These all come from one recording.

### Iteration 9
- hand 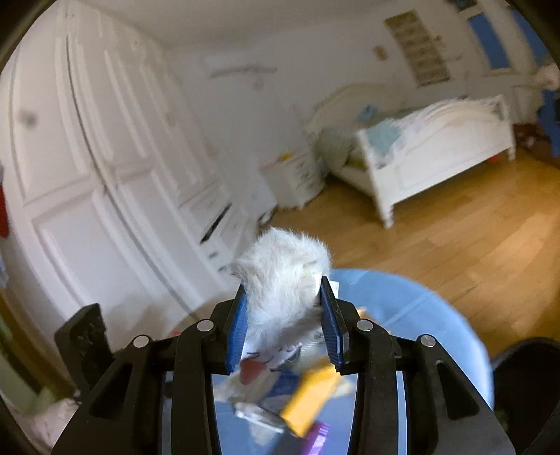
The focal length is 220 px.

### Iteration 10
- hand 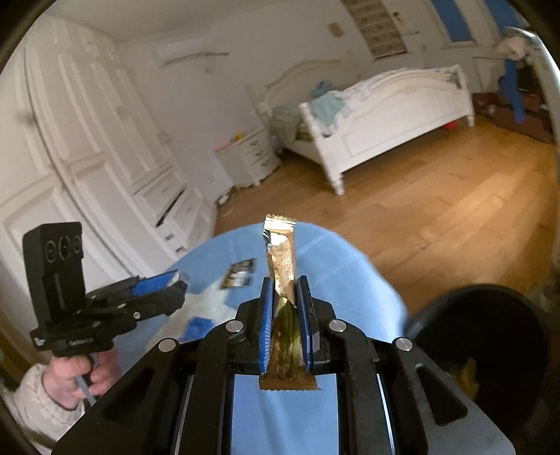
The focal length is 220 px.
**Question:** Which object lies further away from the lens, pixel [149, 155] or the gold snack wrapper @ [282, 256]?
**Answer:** Ranking pixel [149, 155] and the gold snack wrapper @ [282, 256] by depth, the farther comes out as pixel [149, 155].

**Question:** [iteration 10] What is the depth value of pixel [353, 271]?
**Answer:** Pixel [353, 271] lies at roughly 0.25 meters from the camera.

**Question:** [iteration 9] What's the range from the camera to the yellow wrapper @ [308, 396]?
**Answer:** The camera sees the yellow wrapper @ [308, 396] at a depth of 0.20 meters.

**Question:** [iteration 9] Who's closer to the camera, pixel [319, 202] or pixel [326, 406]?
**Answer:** The nearer to the camera, of pixel [319, 202] and pixel [326, 406], is pixel [326, 406].

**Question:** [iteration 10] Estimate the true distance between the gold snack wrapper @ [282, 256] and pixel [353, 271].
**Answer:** Pixel [353, 271] lies at a distance from the gold snack wrapper @ [282, 256] of about 0.14 meters.

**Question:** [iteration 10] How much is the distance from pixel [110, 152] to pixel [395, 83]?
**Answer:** The distance from pixel [110, 152] to pixel [395, 83] is 1.99 meters.

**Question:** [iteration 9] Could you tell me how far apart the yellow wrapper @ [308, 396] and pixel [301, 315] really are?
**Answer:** The distance of the yellow wrapper @ [308, 396] from pixel [301, 315] is about 0.18 meters.

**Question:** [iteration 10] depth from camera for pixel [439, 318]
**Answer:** The estimated depth of pixel [439, 318] from the camera is 0.26 meters.

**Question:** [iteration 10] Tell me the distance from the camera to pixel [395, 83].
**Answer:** The image puts pixel [395, 83] at a depth of 1.18 meters.

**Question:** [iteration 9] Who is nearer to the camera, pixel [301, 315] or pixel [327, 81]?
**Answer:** When pixel [301, 315] and pixel [327, 81] are compared by distance to the camera, the closer is pixel [301, 315].

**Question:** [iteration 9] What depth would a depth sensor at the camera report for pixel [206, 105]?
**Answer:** By my estimate, pixel [206, 105] is 2.22 meters from the camera.

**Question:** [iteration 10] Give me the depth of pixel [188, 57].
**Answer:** Pixel [188, 57] is at a depth of 2.06 meters.

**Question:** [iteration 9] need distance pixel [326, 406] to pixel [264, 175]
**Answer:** Pixel [264, 175] lies at a distance from pixel [326, 406] of about 2.66 meters.

